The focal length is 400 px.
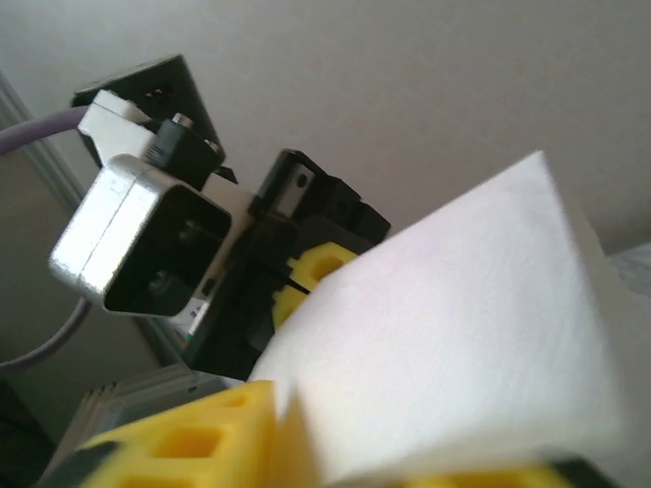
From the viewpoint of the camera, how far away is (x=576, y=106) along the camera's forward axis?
2.177ft

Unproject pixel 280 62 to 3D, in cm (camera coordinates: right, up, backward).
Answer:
(-6.7, 27.2, -58.9)

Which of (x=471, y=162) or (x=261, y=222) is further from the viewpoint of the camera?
(x=471, y=162)

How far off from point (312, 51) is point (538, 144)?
41.8 cm

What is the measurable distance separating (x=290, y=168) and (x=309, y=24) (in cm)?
48.1

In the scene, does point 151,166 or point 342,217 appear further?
point 342,217

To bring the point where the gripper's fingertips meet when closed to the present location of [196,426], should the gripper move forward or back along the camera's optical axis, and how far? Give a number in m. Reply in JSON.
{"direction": "back", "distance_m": 0.023}

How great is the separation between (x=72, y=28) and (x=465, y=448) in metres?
0.698

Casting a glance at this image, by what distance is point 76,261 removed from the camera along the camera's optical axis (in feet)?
0.374

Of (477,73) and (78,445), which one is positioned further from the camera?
(78,445)

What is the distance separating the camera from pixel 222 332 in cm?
16.1

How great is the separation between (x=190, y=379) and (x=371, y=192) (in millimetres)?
526

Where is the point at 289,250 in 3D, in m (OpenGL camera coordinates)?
(-0.014, -0.001, -0.158)

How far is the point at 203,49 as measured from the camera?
573mm

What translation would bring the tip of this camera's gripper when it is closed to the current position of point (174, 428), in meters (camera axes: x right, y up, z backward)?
(-0.027, 0.004, 0.023)

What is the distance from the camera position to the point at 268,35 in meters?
0.570

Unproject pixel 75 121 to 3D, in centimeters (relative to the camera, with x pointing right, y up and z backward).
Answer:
(-9.1, 4.6, -14.4)

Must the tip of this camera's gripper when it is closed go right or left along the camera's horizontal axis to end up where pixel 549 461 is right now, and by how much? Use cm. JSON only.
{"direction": "right", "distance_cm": 3.2}

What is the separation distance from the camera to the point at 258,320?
15.8 centimetres

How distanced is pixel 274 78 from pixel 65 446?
2.566 ft

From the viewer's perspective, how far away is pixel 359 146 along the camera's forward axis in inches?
26.08

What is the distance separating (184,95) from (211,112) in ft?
1.480

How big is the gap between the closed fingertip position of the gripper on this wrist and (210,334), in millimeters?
80

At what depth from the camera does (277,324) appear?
0.150 m

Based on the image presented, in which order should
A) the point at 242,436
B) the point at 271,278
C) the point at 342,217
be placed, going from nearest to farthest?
the point at 242,436 < the point at 271,278 < the point at 342,217

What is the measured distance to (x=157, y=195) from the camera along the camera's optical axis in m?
0.112

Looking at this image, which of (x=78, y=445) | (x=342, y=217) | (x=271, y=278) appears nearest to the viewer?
(x=271, y=278)
